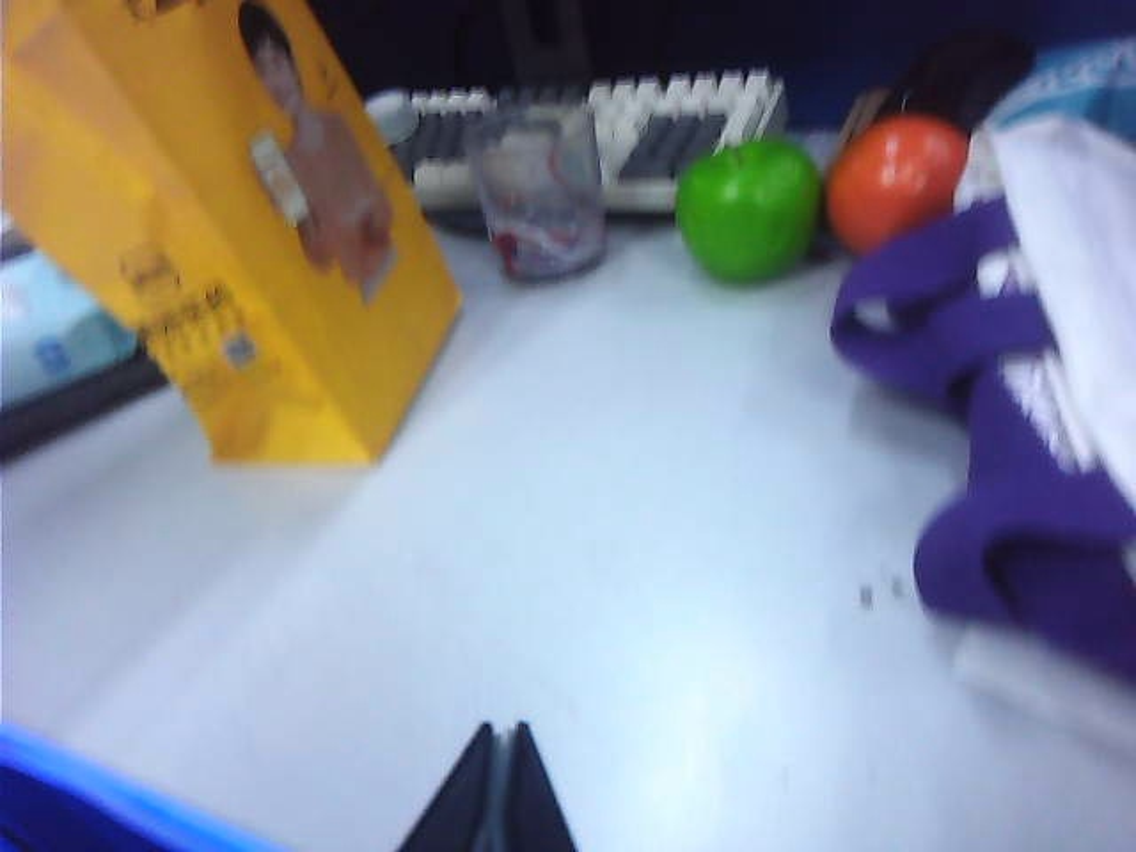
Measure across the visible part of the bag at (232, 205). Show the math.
Real size ~ 14.5 cm
Edges: (89, 288), (371, 127)
Size in the image = sqrt((371 - 89)**2 + (288 - 127)**2) = 325 px
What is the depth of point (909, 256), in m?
0.337
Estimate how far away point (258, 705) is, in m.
0.290
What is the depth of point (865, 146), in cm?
41.8
